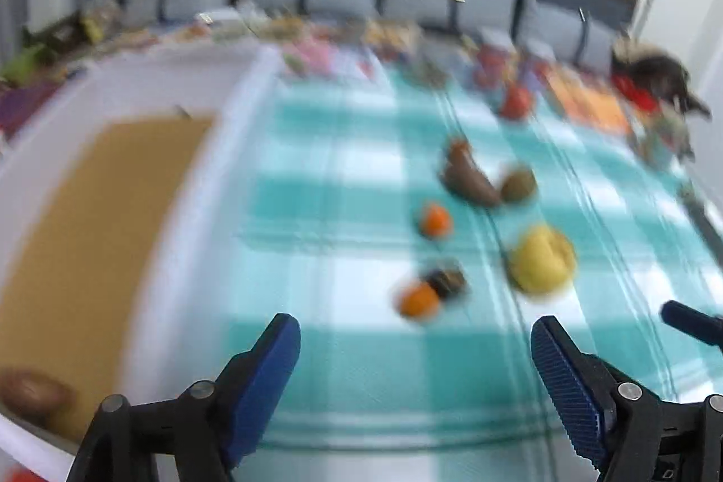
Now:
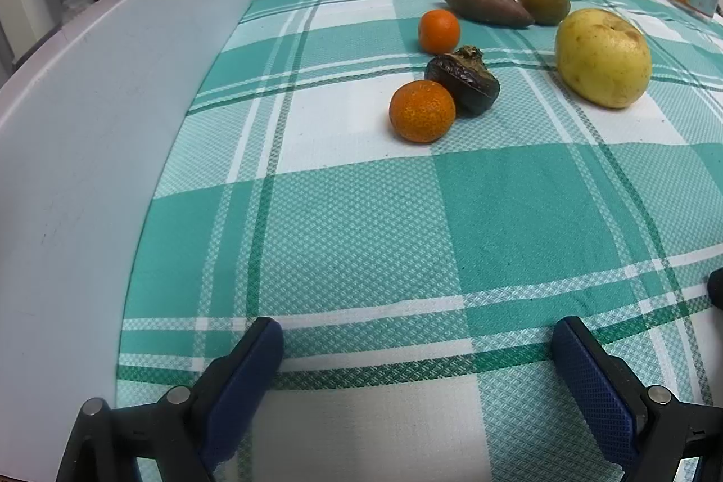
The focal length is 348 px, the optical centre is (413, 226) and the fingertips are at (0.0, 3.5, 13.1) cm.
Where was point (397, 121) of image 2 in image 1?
[400, 306]
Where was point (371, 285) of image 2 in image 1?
[379, 402]
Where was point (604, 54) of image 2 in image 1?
[540, 269]
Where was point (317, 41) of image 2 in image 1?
[341, 194]
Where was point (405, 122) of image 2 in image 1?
[407, 310]
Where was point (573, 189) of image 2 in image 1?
[497, 361]
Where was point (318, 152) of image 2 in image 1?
[346, 312]
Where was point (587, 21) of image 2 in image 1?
[537, 241]
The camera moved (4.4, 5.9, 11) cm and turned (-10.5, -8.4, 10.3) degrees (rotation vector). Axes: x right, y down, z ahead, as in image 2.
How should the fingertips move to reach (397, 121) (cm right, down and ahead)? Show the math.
In image 1: (400, 306)
Lens distortion: small
With the camera's turn undone = (400, 306) rotated by (10.5, 8.4, -10.3) degrees = (459, 238)
Parallax in y = 238 - 121 = 117 px
Pixels from centre = 238 - 226 = 12 px
Depth = (focal length * move down - pixels from centre * move ahead) / parallax = (348 * 5.9 - 12 * 11) / 117 = (2053.2 - 132) / 117 = 1921.2 / 117 = 16.4 cm
Right of the camera: about -0.8 cm
Down from the camera: about -5.1 cm
Offset = (right, down, depth) - fingertips = (-0.8, -5.1, 16.4) - (0.0, 3.5, 13.1) = (-0.8, -8.6, 3.3) cm
Would the fingertips close on that exact spot? no
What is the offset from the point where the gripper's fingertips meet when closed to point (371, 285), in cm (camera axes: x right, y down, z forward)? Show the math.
In image 1: (379, 402)
Lens distortion: significant, but it mostly cancels in the depth
With the camera's turn undone = (379, 402) rotated by (10.5, 8.4, -10.3) degrees = (455, 327)
Parallax in x = 455 - 371 = 84 px
Pixels from centre = 455 - 413 = 42 px
Depth = (focal length * move right - pixels from centre * move ahead) / parallax = (348 * 4.4 - 42 * 11) / 84 = (1531.2 - 462) / 84 = 1069.2 / 84 = 12.7 cm
Right of the camera = (x - centre x) * depth / focal length = (371 - 413) * 12.7 / 348 = -1.5 cm
Down from the camera = (y - centre y) * depth / focal length = (285 - 226) * 12.7 / 348 = 2.2 cm
Offset = (right, down, depth) - fingertips = (-1.5, 2.2, 12.7) - (0.0, 3.5, 13.1) = (-1.5, -1.3, -0.4) cm
Would the fingertips close on that exact spot? maybe
